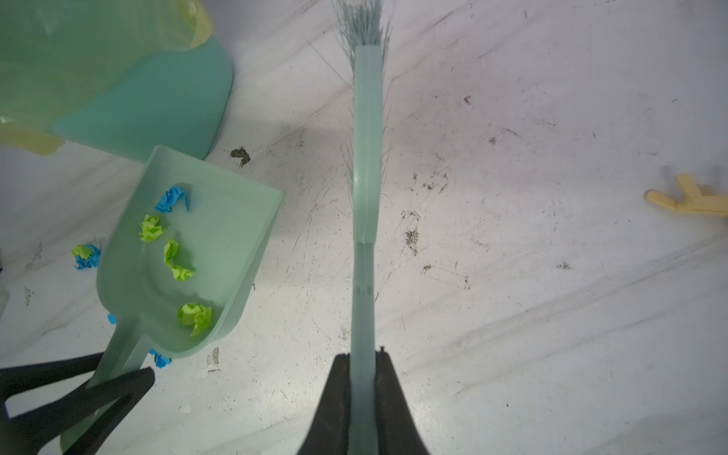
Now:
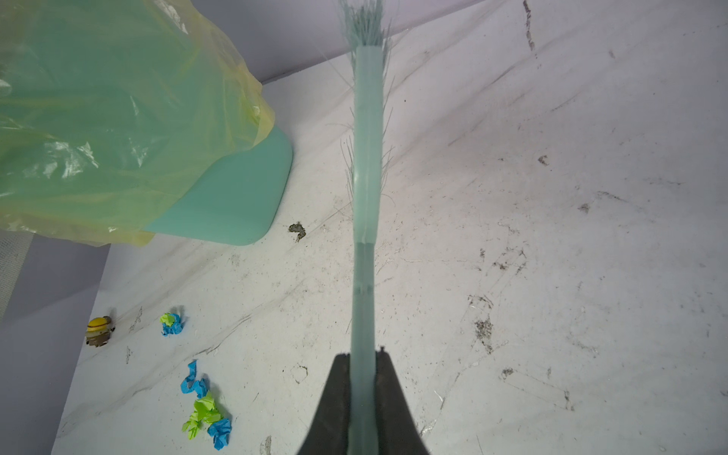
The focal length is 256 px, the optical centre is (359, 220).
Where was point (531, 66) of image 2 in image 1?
[466, 15]
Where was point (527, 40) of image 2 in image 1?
out of view
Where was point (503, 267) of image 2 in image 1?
[430, 188]
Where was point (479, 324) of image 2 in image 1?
[408, 234]
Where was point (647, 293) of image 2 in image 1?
[524, 204]
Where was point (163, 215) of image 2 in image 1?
[79, 112]
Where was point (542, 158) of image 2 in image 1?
[466, 98]
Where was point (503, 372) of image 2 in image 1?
[424, 268]
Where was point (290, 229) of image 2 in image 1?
[232, 154]
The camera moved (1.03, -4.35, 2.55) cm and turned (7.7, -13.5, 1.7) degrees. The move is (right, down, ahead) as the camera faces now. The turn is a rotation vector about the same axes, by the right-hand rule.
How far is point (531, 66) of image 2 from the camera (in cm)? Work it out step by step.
Match in image 1: (466, 15)
Lens distortion: small, but non-square pixels can throw off triangulation
Depth by eye ≈ 28.7 cm
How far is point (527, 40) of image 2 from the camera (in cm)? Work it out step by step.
Match in image 1: out of view, so can't triangulate
Depth by eye ≈ 29.6 cm
